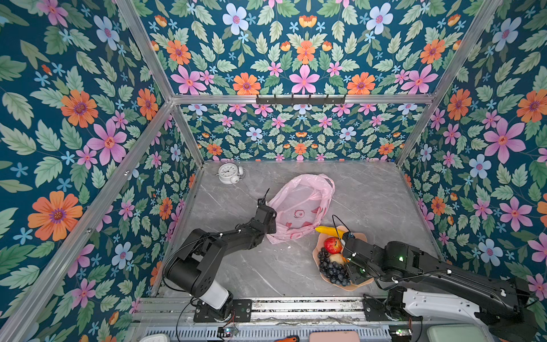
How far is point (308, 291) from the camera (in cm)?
80.4
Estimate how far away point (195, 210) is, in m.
1.038
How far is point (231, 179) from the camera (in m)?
1.098
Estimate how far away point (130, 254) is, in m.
0.743
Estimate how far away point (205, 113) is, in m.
1.017
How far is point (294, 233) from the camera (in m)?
0.890
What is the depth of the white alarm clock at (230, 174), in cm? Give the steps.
Opposite edges: (225, 184), (235, 164)
True size ≈ 12.4 cm
Size in pixels = √((235 - 225)² + (184 - 164)²) = 22 px
Focal length ≈ 210 px
Distance = focal length · true size / size in pixels = 210 · 12.4 / 22 = 118.4 cm
